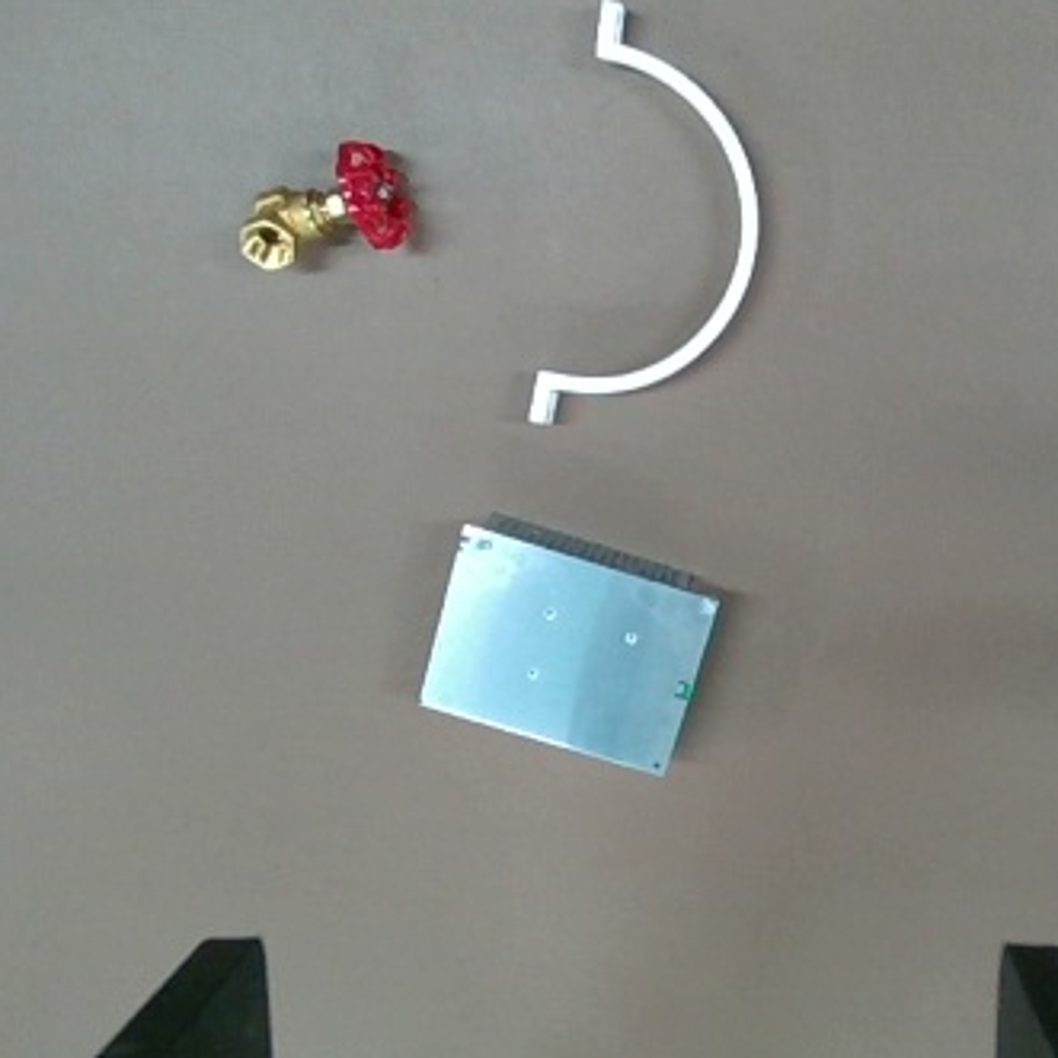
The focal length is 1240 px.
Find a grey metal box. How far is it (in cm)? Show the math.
Position in the image: (567, 644)
Edge pixels: (446, 606), (697, 680)
Size in pixels = sqrt((697 - 446)**2 + (680 - 606)**2) = 262 px
True size ~ 12.9 cm
Depth = focal length * true size / size in pixels = 1240 * 12.9 / 262 = 61.1 cm
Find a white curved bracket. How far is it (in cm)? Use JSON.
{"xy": [554, 385], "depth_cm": 60.0}
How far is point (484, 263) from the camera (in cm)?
60.9
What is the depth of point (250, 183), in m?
0.604
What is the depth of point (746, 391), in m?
0.619
